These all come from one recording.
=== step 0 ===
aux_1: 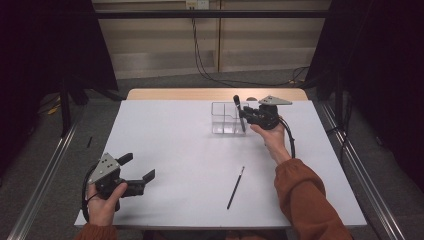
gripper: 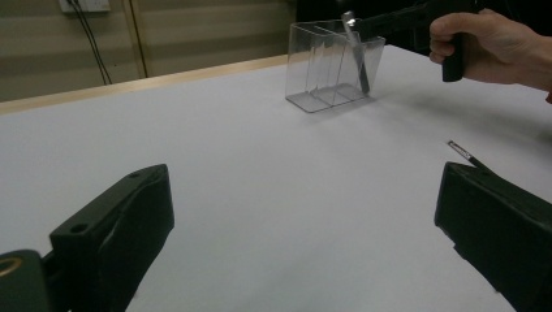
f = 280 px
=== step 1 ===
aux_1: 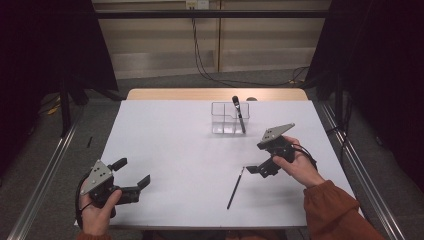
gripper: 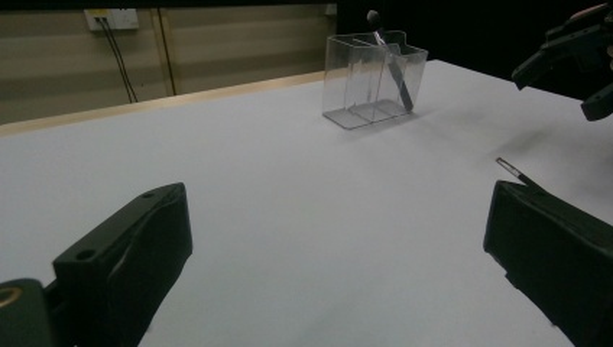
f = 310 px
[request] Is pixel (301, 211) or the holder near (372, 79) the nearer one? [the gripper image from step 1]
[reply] The nearer one is pixel (301, 211).
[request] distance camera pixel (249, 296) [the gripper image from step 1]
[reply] That's 19.4 centimetres.
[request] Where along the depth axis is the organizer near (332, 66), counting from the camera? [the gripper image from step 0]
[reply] 35.1 centimetres or so.
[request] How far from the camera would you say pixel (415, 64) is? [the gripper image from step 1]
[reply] Pixel (415, 64) sits about 39.9 centimetres away.
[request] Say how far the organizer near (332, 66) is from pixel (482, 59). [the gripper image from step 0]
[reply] My estimate is 20.1 centimetres.
